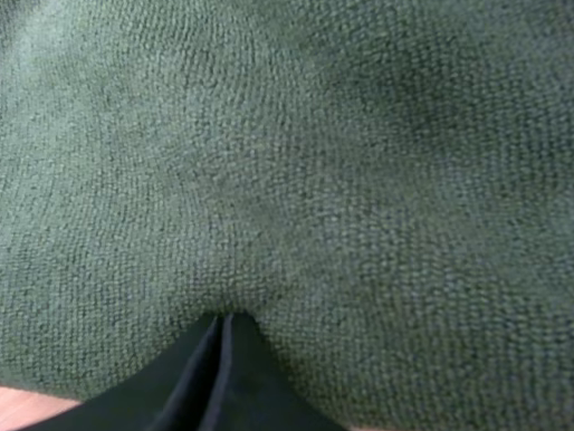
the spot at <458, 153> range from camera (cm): 10.2
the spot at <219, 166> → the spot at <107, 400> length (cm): 6.5
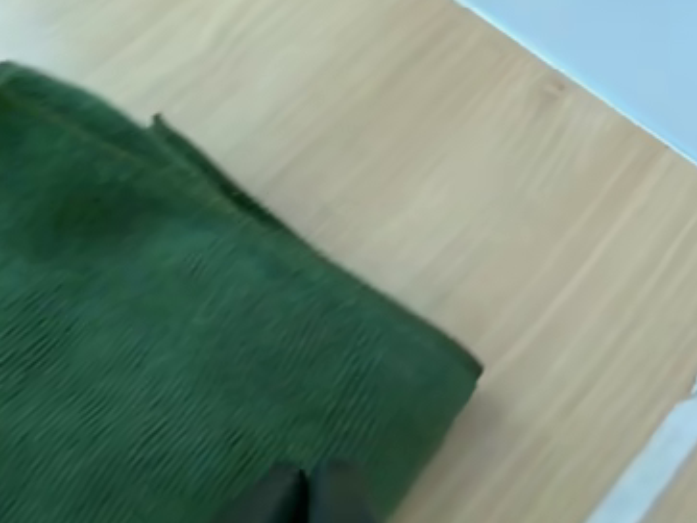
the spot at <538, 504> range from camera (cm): 22.2
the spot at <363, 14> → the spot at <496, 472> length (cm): 18.5
